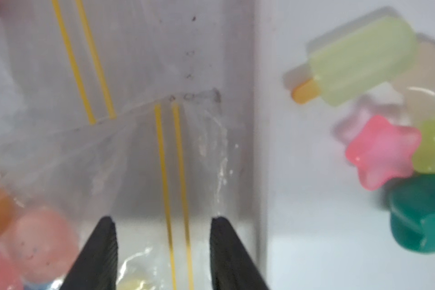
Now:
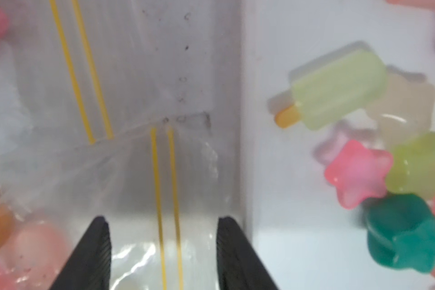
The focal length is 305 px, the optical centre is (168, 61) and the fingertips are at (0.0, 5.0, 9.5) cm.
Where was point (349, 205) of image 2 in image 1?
[371, 185]
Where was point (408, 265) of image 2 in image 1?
out of view
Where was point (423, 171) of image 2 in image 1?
out of view
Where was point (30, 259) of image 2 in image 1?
[32, 246]
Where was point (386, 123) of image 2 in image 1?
[414, 97]
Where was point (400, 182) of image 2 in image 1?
[429, 160]
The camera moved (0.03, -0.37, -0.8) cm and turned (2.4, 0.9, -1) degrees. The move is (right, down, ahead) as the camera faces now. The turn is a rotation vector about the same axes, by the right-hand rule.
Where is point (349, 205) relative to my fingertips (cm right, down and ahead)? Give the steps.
Match in image 1: (371, 185)
Lens distortion: small
Corrected for the turn = (371, 185) rotated by (-2.4, -0.9, 1) degrees = (365, 202)
Disparity in x = 365 − 349 = 16 px
Pixels from centre = 365 − 168 = 197 px
Depth = (focal length × move right − pixels from centre × move ahead) / disparity = (305 × 0.03 − 197 × (-0.8)) / 16 = (9.15 − (-157.6)) / 16 = 166.75 / 16 = 10.4 cm
Right of the camera ≈ 6.2 cm
Down from the camera ≈ 4.6 cm
From the fingertips = (right, down, depth) − fingertips = (6.2, 4.6, 10.4) − (0.0, 5.0, 9.5) = (6.2, -0.4, 0.9) cm
If I closed now, would that point be between the fingertips? no
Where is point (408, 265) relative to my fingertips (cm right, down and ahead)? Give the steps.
Match in image 1: out of view, so can't triangulate
Estimated depth ≈ 9.4 cm
Right of the camera ≈ 7.4 cm
Down from the camera ≈ 5.9 cm
From the fingertips = (right, down, depth) − fingertips = (7.4, 5.9, 9.4) − (0.0, 5.0, 9.5) = (7.4, 0.9, -0.1) cm
If I closed now, would that point be between the fingertips? no
